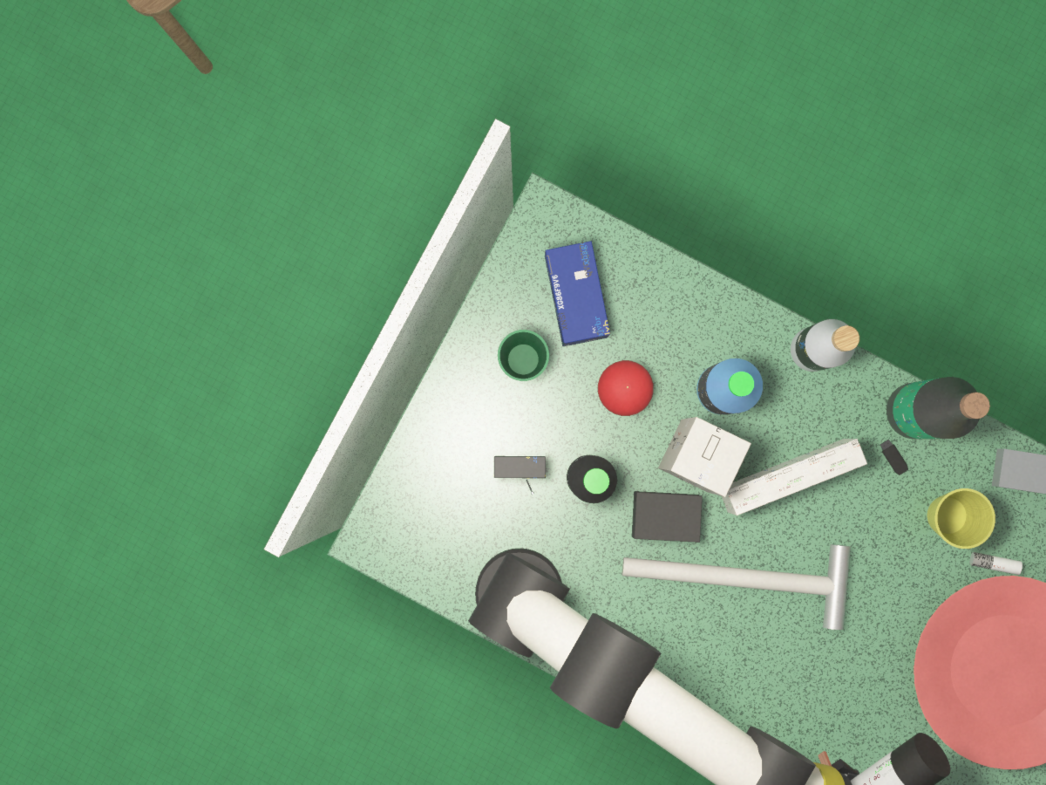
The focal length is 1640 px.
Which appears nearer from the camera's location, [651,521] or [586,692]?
[586,692]

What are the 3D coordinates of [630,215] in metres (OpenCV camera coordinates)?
(0.206, -0.339, 3.143)

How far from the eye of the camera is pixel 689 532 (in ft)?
7.022

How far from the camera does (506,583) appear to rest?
197.7 centimetres

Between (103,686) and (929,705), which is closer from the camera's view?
(929,705)

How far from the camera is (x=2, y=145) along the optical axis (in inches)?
123.92

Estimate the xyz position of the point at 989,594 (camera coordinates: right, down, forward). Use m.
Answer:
(0.618, 0.267, 2.175)

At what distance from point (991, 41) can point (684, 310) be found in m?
1.299

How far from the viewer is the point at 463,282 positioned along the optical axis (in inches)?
99.84

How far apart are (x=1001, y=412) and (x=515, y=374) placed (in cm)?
134.6

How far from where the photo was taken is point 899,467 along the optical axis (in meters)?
2.188

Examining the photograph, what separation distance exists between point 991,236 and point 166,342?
1588mm

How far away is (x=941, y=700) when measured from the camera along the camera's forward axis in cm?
217.5

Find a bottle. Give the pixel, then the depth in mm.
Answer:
[824, 345], 2028 mm

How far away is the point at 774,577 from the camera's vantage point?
2.167 meters

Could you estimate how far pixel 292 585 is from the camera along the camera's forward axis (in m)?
3.121

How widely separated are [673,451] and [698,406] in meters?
0.130
